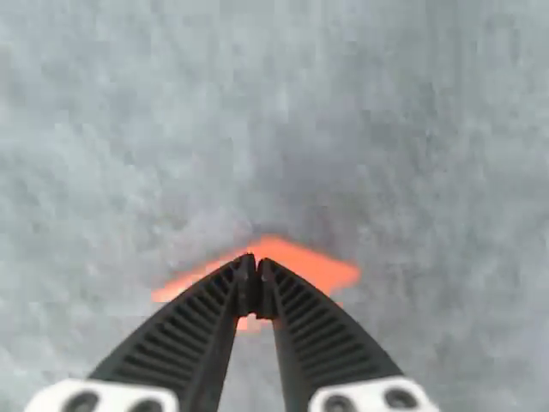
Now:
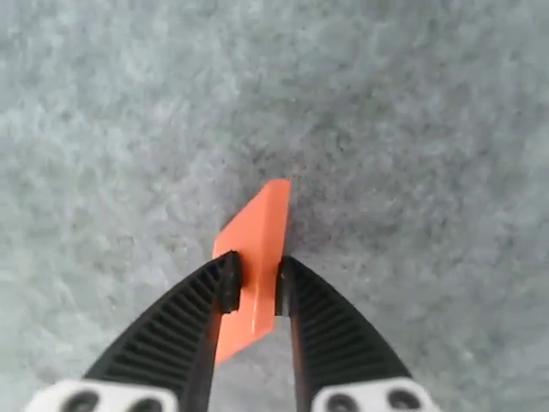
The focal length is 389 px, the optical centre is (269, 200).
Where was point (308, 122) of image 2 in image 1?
[308, 213]
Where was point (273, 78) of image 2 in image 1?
[289, 174]
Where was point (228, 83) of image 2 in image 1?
[254, 168]
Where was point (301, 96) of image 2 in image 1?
[307, 192]
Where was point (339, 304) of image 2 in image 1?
on the gripper
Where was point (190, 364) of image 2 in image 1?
on the gripper
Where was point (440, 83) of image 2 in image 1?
[409, 210]
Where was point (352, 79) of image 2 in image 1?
[347, 190]
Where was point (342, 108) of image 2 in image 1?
[336, 209]
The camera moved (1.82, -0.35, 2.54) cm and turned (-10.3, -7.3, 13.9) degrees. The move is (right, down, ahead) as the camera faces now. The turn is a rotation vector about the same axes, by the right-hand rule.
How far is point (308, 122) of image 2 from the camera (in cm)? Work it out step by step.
Same point in image 1: (308, 213)
Lens distortion: small
With the camera's turn undone = (308, 213) rotated by (10.3, 7.3, -13.9) degrees = (353, 126)
Parallax in x = 353 - 308 = 45 px
Pixels from centre = 353 - 269 = 84 px
Depth = (focal length · move right - pixels from centre · move ahead) / parallax = (389 · 1.82 - 84 · 2.54) / 45 = (707.98 - 213.36) / 45 = 494.62 / 45 = 11.0 cm
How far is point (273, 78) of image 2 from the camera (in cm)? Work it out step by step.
Same point in image 1: (289, 174)
Lens distortion: small
With the camera's turn undone = (289, 174) rotated by (10.3, 7.3, -13.9) degrees = (324, 91)
Parallax in x = 324 - 273 = 51 px
Pixels from centre = 324 - 269 = 55 px
Depth = (focal length · move right - pixels from centre · move ahead) / parallax = (389 · 1.82 - 55 · 2.54) / 51 = (707.98 - 139.7) / 51 = 568.28 / 51 = 11.1 cm
